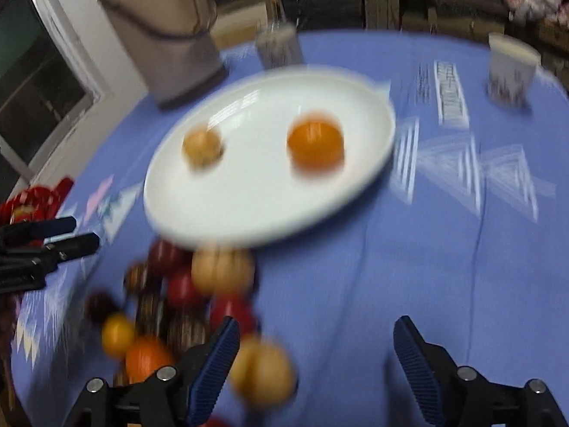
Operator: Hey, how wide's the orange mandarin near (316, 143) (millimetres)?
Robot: 45mm
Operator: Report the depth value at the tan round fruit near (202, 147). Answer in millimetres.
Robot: 231mm
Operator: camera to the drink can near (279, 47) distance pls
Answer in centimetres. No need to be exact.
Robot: 28cm
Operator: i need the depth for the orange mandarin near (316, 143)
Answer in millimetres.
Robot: 191mm
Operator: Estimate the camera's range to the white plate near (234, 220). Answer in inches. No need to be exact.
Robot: 8in
